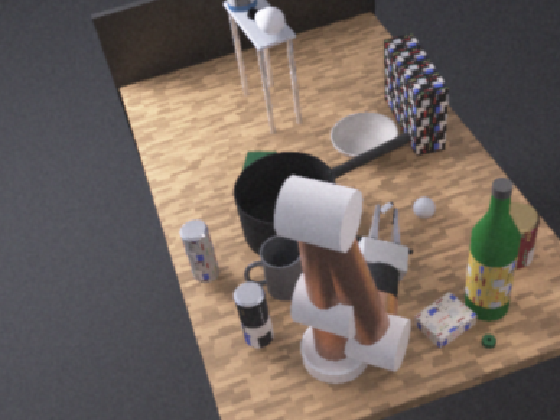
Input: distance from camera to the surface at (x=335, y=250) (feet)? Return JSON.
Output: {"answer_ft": 3.5}
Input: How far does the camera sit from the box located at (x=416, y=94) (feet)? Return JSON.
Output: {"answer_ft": 5.0}
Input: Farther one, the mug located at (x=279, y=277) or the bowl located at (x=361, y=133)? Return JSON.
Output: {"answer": "bowl"}
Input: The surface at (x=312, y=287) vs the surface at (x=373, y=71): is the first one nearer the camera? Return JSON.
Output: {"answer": true}
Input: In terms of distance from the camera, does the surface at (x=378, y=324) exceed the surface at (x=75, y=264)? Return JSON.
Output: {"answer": false}
